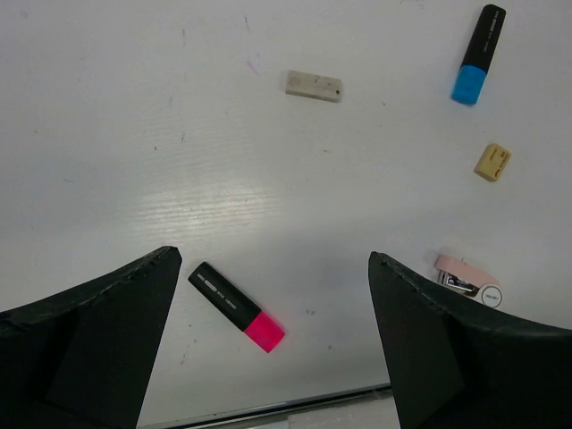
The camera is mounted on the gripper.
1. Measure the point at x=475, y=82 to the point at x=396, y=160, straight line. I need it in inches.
About 4.3in apart.
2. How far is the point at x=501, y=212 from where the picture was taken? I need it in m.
0.361m or so.
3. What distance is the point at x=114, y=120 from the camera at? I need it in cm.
It's about 33.9cm away.
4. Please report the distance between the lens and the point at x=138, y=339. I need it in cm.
Close to 11.3cm.
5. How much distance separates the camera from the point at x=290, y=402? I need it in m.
It's about 0.343m away.
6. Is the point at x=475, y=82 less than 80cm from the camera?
yes
